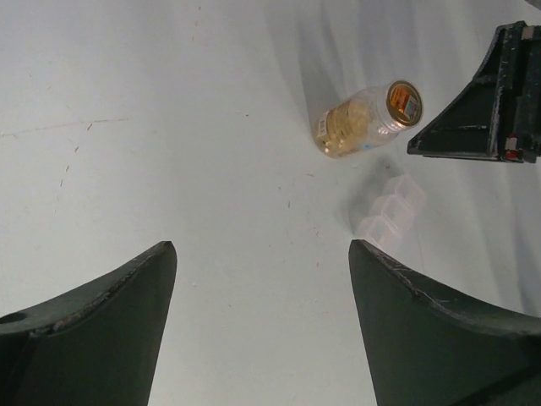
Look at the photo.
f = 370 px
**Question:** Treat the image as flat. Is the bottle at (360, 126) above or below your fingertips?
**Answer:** above

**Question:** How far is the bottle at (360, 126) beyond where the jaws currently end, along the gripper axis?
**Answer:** 16.0 centimeters

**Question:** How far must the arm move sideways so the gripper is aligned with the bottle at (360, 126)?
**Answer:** right: 8.1 centimeters

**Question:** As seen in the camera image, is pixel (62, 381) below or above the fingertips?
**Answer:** below

